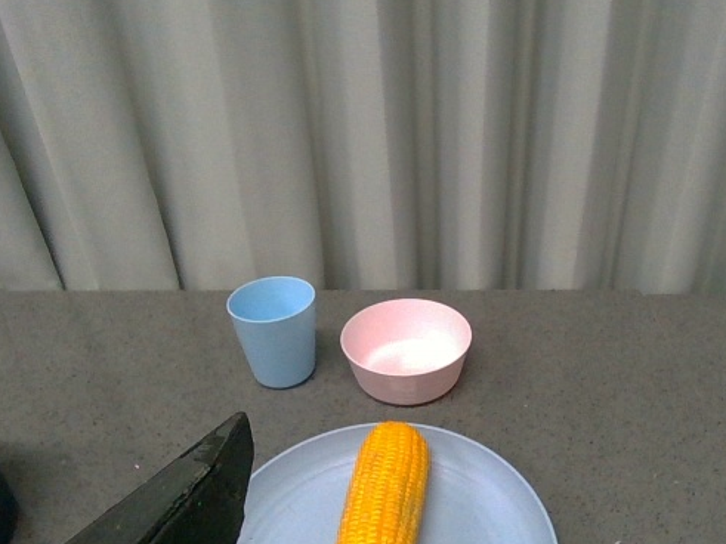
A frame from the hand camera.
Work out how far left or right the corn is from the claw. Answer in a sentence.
Relative to the jaws, the side-to-side position of the corn is 1.7 in left.
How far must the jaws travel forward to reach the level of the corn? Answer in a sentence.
The along-axis distance from the fingertips to the corn works out to 6.1 in.
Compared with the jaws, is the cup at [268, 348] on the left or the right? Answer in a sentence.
With the gripper as reference, the cup at [268, 348] sits to the left.
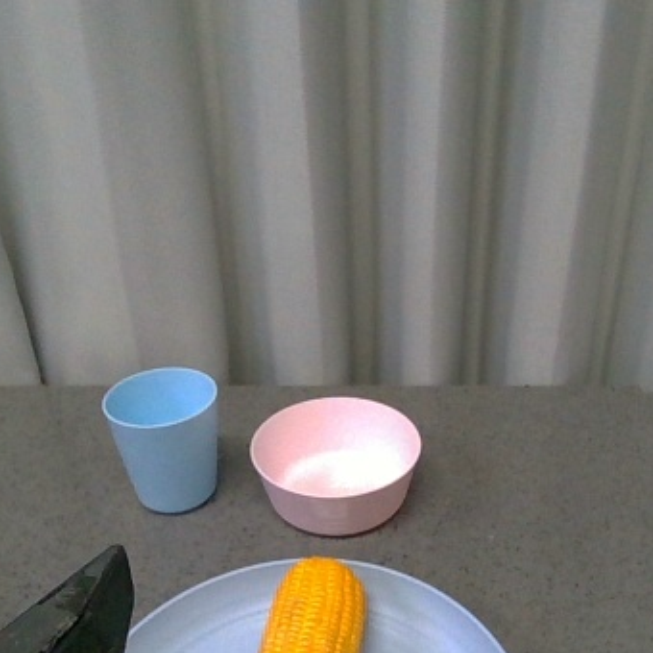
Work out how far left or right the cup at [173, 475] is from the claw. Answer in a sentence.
Relative to the jaws, the side-to-side position of the cup at [173, 475] is 5.6 in left.
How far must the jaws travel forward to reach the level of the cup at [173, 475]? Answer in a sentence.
The along-axis distance from the fingertips to the cup at [173, 475] works out to 13.8 in.
